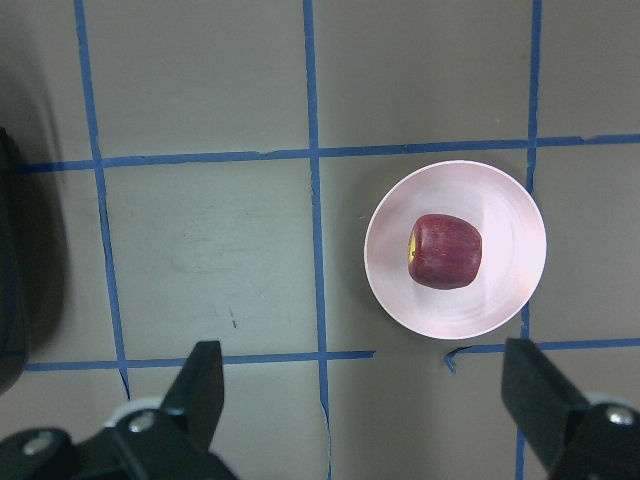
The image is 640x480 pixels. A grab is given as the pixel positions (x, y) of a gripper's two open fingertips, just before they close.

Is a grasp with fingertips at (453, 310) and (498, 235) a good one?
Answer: No

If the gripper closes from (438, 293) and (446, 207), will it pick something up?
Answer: Yes

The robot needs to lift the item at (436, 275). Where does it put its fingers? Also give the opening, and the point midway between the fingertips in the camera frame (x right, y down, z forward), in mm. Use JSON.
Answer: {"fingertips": [[400, 245], [484, 257]], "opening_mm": 87, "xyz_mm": [116, 14, 475]}

